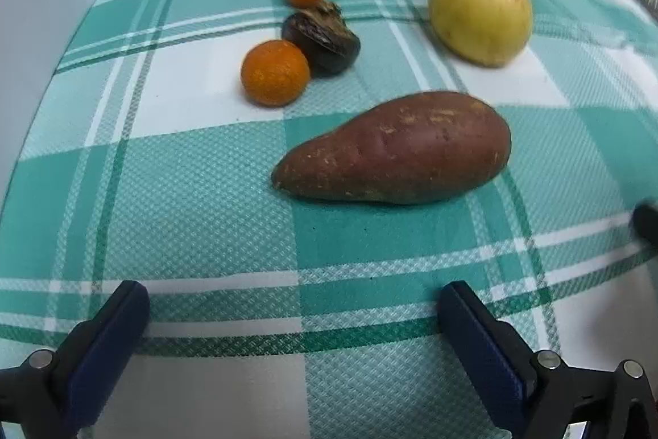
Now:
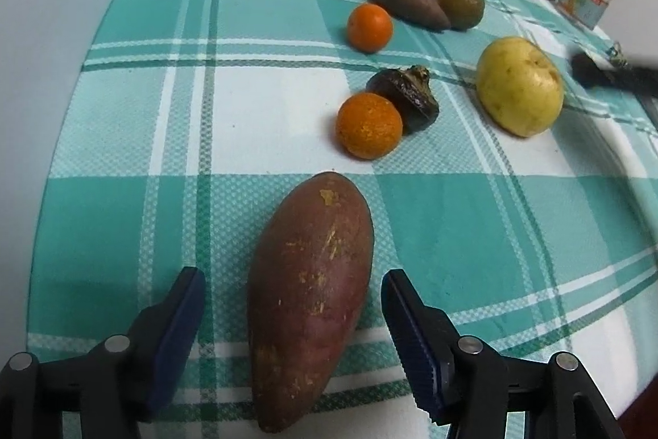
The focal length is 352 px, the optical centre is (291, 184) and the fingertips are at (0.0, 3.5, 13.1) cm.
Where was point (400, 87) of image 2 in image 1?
[297, 25]
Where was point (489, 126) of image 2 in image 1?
[447, 58]
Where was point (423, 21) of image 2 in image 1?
out of view
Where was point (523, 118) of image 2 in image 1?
[479, 40]
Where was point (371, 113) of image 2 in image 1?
[264, 56]
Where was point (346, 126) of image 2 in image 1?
[243, 74]
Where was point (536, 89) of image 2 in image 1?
[484, 3]
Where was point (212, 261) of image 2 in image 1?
[114, 210]
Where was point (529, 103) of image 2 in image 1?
[480, 21]
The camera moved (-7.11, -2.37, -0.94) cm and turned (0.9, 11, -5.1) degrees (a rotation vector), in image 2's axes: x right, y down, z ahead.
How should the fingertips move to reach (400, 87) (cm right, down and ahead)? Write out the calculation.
Same point in image 1: (297, 25)
Lens distortion: small
Corrected for the turn = (297, 25) rotated by (-0.9, -11, 5.1) degrees = (243, 28)
Shift in x = 243 − 400 = -157 px
Pixels from centre = 243 − 291 = -48 px
Depth = (focal length × move right − pixels from centre × move ahead) / shift = (352 × (-7.11) − (-48) × (-0.94)) / (-157) = (-2502.72 − 45.12) / (-157) = -2547.84 / (-157) = 16.2 cm
Right of the camera ≈ 5.4 cm
Down from the camera ≈ -4.8 cm
Offset = (right, down, depth) − fingertips = (5.4, -4.8, 16.2) − (0.0, 3.5, 13.1) = (5.4, -8.3, 3.1) cm
Is that point where the fingertips would close? no
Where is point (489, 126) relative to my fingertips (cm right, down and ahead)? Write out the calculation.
Same point in image 1: (447, 58)
Lens distortion: too large to triangulate
Depth ≈ 20.2 cm
Right of the camera ≈ 13.0 cm
Down from the camera ≈ -3.8 cm
Offset = (right, down, depth) − fingertips = (13.0, -3.8, 20.2) − (0.0, 3.5, 13.1) = (13.0, -7.3, 7.1) cm
Is that point where the fingertips would close? no
